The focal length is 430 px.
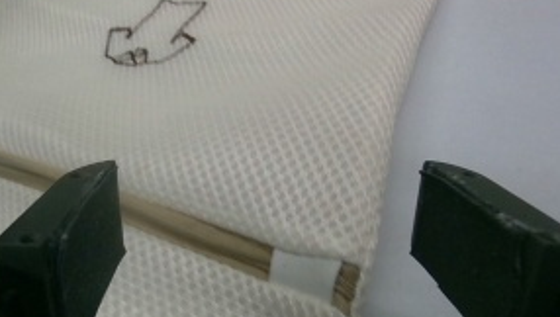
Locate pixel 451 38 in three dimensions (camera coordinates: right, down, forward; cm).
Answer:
(8.1, -5.7, 21.1)

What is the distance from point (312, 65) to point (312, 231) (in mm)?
100

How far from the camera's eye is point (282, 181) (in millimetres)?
156

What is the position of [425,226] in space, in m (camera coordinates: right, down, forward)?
(0.032, 0.015, 0.097)

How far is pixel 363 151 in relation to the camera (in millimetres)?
163

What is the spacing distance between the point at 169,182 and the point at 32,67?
0.14 m

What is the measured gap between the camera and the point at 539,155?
164 millimetres

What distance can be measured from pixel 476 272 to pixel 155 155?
0.13 metres

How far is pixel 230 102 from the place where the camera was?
7.75 inches

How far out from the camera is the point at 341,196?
149 millimetres

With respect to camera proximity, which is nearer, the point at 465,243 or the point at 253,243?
the point at 465,243

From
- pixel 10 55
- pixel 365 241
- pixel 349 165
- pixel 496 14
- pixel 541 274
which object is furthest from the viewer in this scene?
pixel 10 55

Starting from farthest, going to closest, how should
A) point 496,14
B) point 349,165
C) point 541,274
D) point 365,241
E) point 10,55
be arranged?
point 10,55 → point 496,14 → point 349,165 → point 365,241 → point 541,274

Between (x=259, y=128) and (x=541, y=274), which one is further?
(x=259, y=128)

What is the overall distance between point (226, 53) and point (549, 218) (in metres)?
0.18

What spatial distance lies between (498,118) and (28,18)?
0.28 meters

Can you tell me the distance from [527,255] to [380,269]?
2.76 inches

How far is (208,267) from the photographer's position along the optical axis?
0.14m

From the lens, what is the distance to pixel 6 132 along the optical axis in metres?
0.19

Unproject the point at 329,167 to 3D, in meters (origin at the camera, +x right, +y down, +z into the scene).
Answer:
(0.018, 0.003, 0.159)

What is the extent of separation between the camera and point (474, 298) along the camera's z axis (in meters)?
0.08

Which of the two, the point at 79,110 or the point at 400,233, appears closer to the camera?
the point at 400,233

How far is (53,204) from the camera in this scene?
7.8cm
